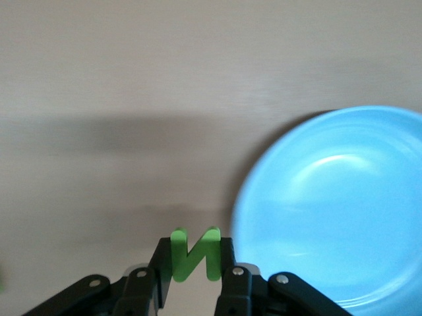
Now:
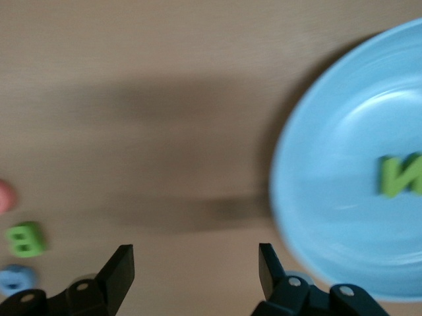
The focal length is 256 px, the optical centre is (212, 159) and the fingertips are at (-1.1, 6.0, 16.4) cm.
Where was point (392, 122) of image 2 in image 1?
[337, 179]
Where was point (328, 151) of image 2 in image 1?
[286, 192]
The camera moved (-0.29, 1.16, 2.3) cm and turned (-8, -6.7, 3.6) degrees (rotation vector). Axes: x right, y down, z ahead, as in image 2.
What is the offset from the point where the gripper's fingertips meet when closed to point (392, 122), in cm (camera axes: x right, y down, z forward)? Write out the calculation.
In image 1: (337, 179)
Lens distortion: too large to triangulate
Depth ~ 17.2 cm
Right of the camera ~ 12.3 cm
Down from the camera ~ -2.5 cm
From the fingertips = (right, down, depth) - fingertips = (12.3, -2.5, 17.2) - (-1.1, 6.0, 16.4) = (13.4, -8.5, 0.8) cm
Between the fingers? no
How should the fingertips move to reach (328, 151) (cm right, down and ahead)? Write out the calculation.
In image 1: (286, 192)
Lens distortion: small
Without the rotation = (286, 192) rotated by (8, 6.7, -3.6) degrees = (320, 151)
Disparity in x = 320 - 328 = -8 px, too small to triangulate
Depth ~ 18.1 cm
Right of the camera = (x - centre x) * depth / focal length = (328 - 212) * 18.1 / 256 = 8.2 cm
Down from the camera = (y - centre y) * depth / focal length = (151 - 159) * 18.1 / 256 = -0.6 cm
From the fingertips = (right, down, depth) - fingertips = (8.2, -0.6, 18.1) - (-1.1, 6.0, 16.4) = (9.3, -6.6, 1.7) cm
Between the fingers? no
